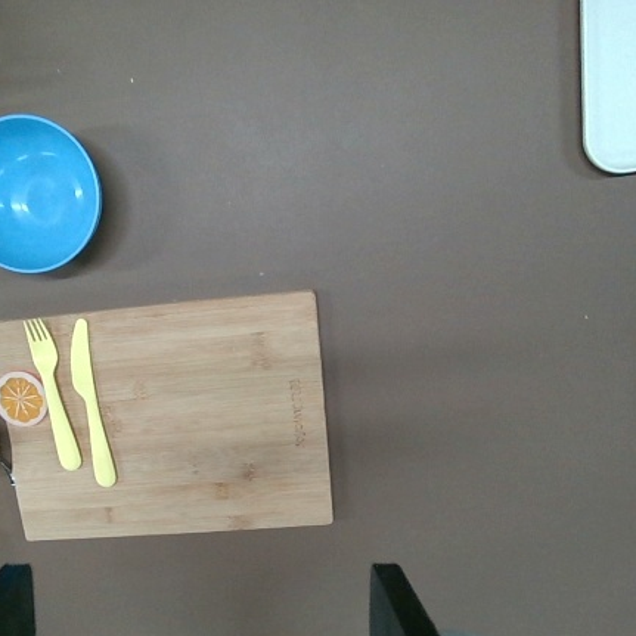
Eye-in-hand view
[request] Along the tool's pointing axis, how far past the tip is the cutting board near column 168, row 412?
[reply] 411 millimeters
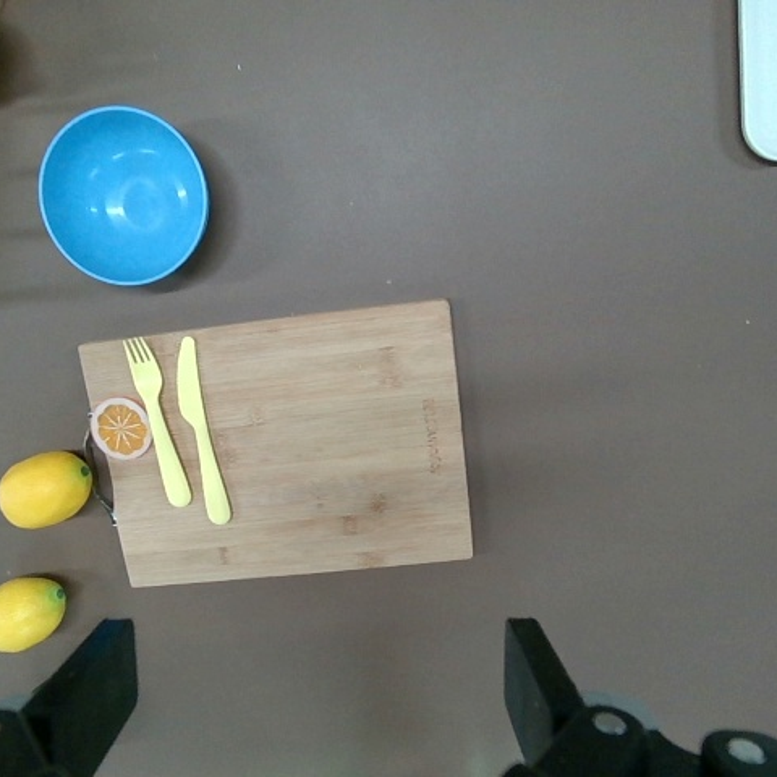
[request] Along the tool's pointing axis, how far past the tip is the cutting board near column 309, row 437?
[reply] 401 millimeters
